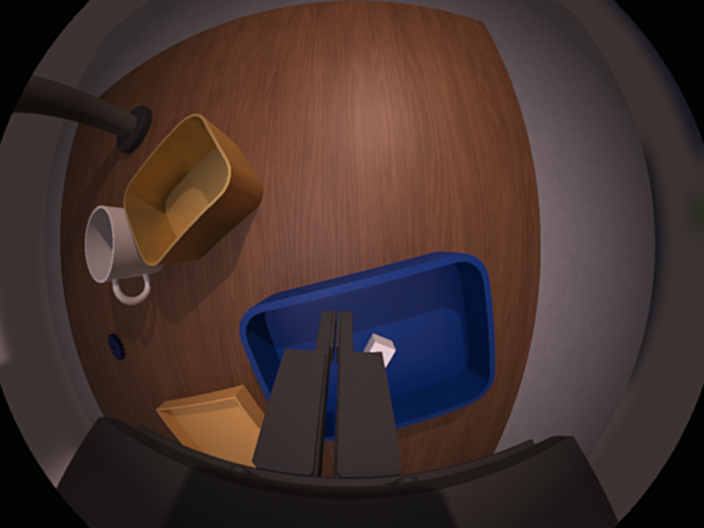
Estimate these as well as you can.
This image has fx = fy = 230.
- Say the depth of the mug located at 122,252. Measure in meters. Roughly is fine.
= 0.17
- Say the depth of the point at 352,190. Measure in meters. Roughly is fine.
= 0.25
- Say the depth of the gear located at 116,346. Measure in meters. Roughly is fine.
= 0.25
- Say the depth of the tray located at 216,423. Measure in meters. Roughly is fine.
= 0.27
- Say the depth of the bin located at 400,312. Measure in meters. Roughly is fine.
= 0.26
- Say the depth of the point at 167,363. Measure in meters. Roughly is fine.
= 0.27
